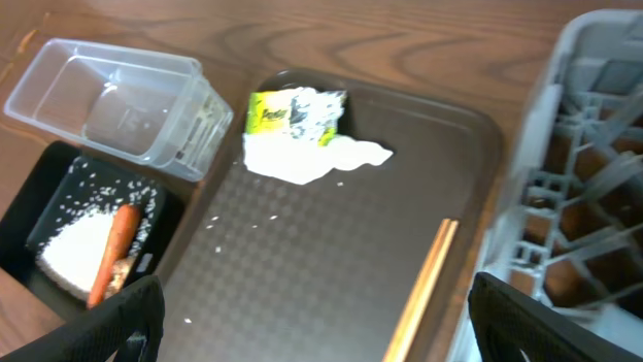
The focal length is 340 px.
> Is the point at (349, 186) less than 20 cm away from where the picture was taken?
no
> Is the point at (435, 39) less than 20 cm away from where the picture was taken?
no
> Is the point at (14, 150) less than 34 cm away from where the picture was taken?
no
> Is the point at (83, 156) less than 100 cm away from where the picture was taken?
yes
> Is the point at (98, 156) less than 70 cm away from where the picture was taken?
yes
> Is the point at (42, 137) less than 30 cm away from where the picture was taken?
no
